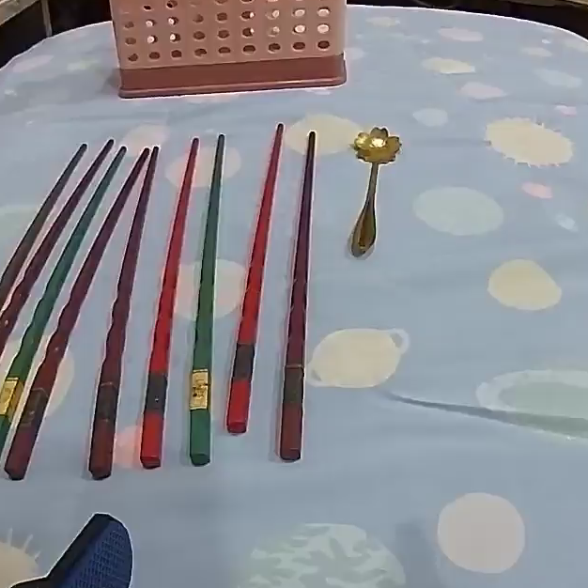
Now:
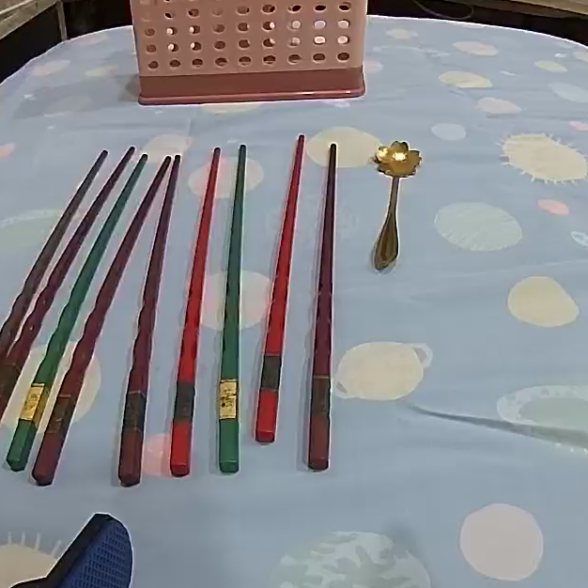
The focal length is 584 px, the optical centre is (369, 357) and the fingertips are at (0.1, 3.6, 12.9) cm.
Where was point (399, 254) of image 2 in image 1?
[377, 240]
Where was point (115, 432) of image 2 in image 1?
[86, 425]
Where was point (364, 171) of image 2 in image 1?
[343, 157]
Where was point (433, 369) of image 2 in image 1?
[410, 355]
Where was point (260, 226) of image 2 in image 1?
[236, 215]
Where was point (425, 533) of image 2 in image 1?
[401, 524]
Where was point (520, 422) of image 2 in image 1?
[501, 408]
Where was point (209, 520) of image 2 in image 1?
[187, 513]
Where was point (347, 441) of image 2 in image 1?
[320, 430]
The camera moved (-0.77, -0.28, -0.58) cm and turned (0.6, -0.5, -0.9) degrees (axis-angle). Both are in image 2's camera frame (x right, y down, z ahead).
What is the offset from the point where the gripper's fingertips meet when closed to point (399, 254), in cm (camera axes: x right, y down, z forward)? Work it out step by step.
In image 1: (377, 240)
Lens distortion: small
Without the rotation = (377, 240) rotated by (-0.6, 0.5, 0.9) degrees = (384, 247)
Parallax in x = 384 − 399 = -15 px
Pixels from centre = 384 − 369 = 15 px
Depth = (focal length × move right − pixels from centre × move ahead) ÷ parallax = (584 × (-0.77) − 15 × (-0.58)) ÷ (-15) = (-449.68 − (-8.7)) ÷ (-15) = -440.98 ÷ (-15) = 29.4 cm
Right of the camera = (x − centre x) × depth ÷ focal length = (399 − 369) × 29.4 ÷ 584 = 1.5 cm
Down from the camera = (y − centre y) × depth ÷ focal length = (254 − 357) × 29.4 ÷ 584 = -5.2 cm
Offset = (right, down, depth) − fingertips = (1.5, -5.2, 29.4) − (0.1, 3.6, 12.9) = (1.4, -8.8, 16.5) cm
Would the fingertips close on that exact spot? no
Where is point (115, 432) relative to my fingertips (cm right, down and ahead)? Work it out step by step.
In image 1: (86, 425)
Lens distortion: too large to triangulate
Estimated depth ≈ 21.4 cm
Right of the camera ≈ -10.1 cm
Down from the camera ≈ 3.0 cm
Offset = (right, down, depth) − fingertips = (-10.1, 3.0, 21.4) − (0.1, 3.6, 12.9) = (-10.2, -0.6, 8.5) cm
Would the fingertips close on that exact spot? no
